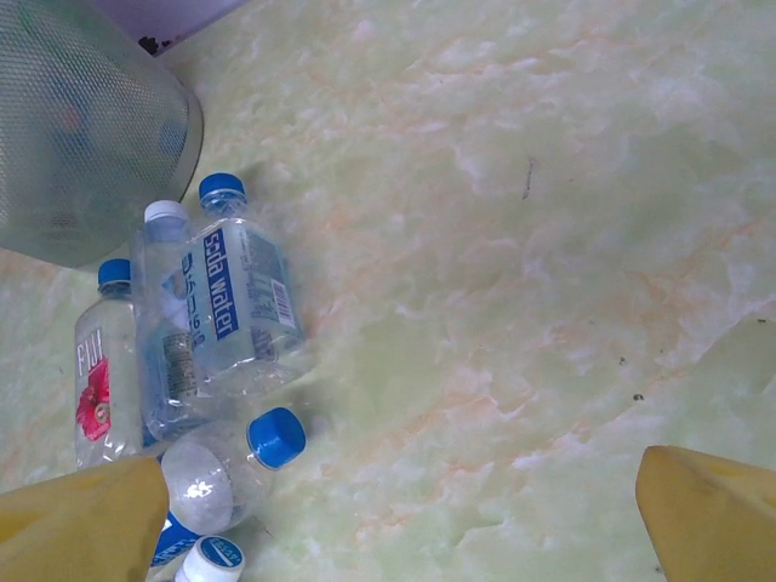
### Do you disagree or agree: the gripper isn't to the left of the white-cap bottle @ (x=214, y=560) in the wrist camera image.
agree

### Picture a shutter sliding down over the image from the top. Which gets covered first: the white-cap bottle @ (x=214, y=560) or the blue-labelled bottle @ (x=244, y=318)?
the blue-labelled bottle

